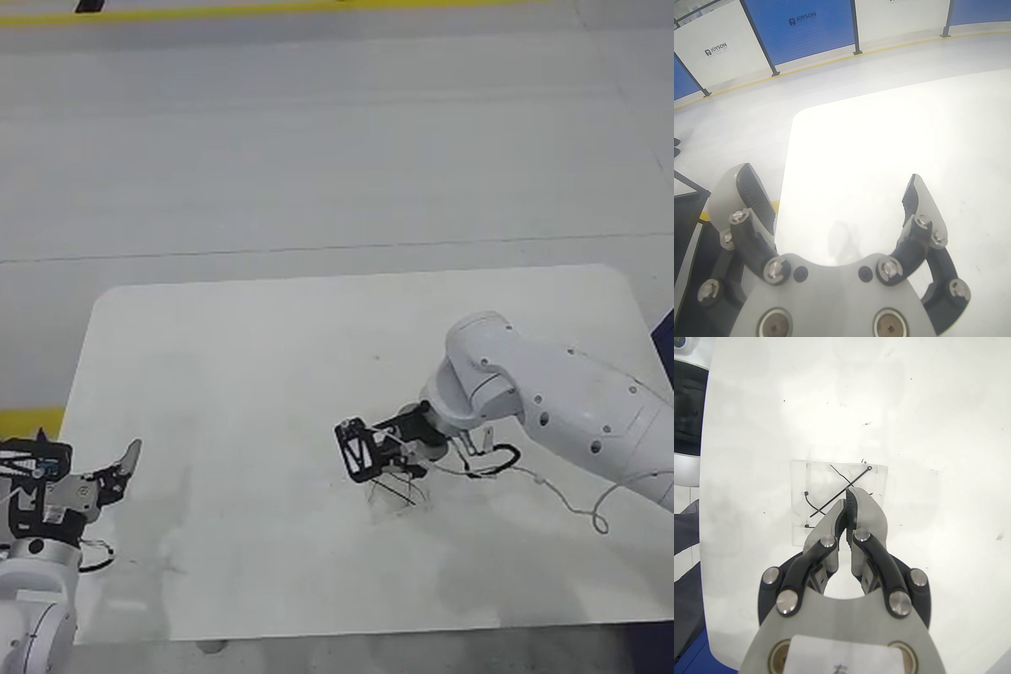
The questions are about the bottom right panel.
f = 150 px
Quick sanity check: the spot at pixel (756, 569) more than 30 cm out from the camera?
no

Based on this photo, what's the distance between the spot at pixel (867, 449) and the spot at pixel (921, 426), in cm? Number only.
6.2

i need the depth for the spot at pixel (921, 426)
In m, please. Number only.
0.160

